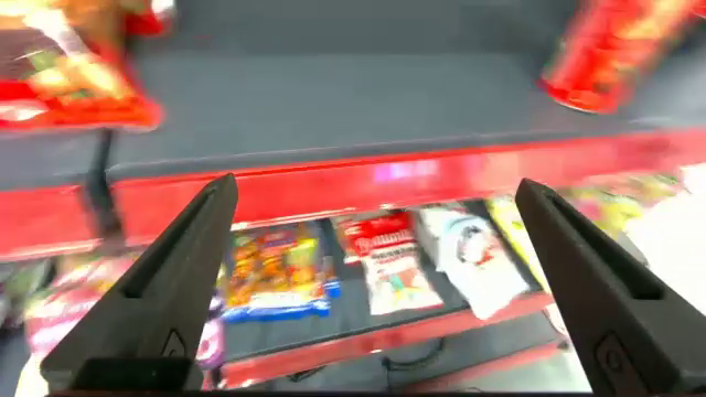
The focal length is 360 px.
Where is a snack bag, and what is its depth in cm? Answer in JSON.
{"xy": [381, 242], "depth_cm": 53.7}
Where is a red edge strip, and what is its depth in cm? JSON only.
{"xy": [248, 371], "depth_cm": 45.7}
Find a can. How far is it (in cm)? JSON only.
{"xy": [621, 33], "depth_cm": 25.5}
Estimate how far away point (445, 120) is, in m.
0.263
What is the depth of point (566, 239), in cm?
9.5
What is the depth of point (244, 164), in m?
0.208
